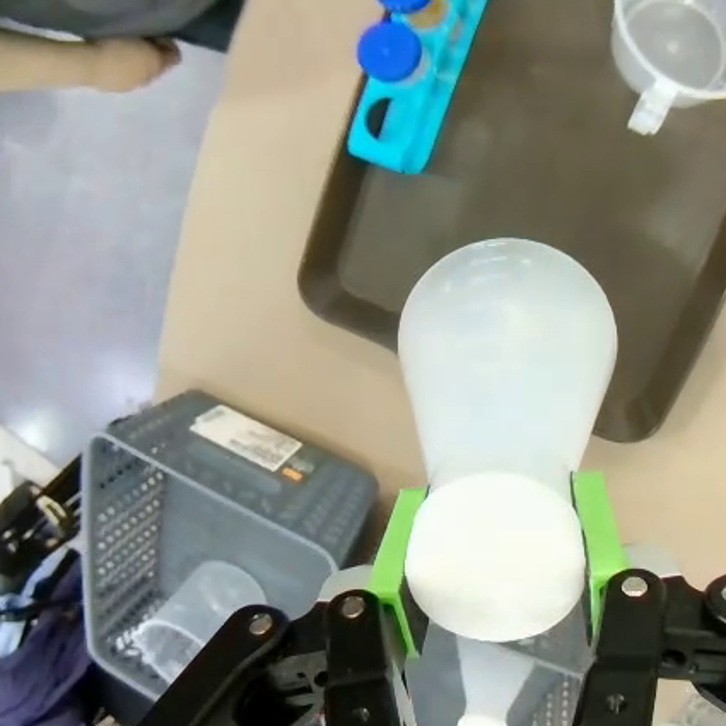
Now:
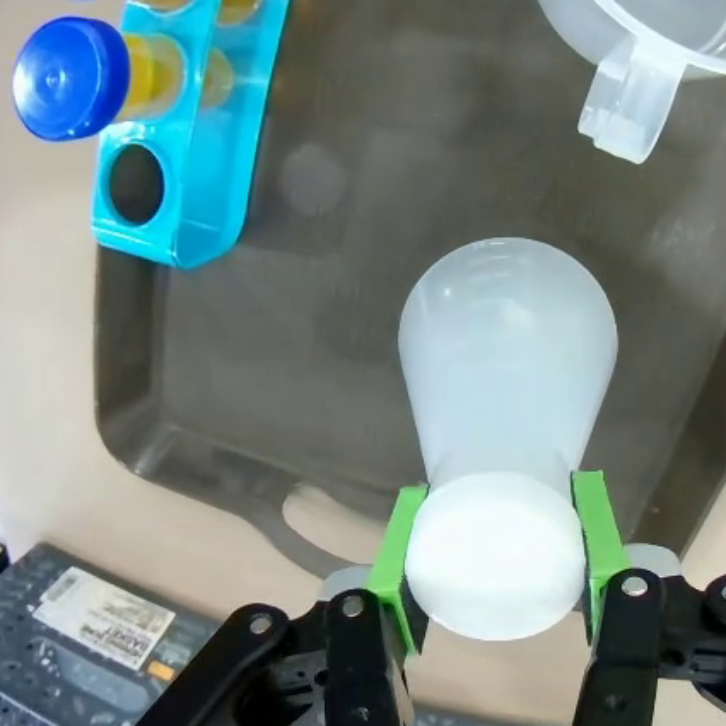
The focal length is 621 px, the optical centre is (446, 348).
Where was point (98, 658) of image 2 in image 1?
[243, 460]
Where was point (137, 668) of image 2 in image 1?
[274, 470]
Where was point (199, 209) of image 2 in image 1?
[414, 141]
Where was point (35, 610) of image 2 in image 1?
[191, 426]
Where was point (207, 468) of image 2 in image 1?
[367, 317]
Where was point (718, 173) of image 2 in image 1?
[705, 162]
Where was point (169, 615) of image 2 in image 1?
[298, 444]
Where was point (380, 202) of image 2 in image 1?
[511, 157]
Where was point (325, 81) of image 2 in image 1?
[488, 84]
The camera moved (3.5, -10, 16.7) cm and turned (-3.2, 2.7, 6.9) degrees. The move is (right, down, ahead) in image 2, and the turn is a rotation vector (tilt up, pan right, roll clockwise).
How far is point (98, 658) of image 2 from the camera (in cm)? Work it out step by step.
In image 1: (243, 460)
Lens distortion: too large to triangulate
Estimated depth ~ 29.1 cm
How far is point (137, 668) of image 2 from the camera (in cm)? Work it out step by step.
In image 1: (274, 470)
Lens distortion: too large to triangulate
Estimated depth ~ 29.7 cm
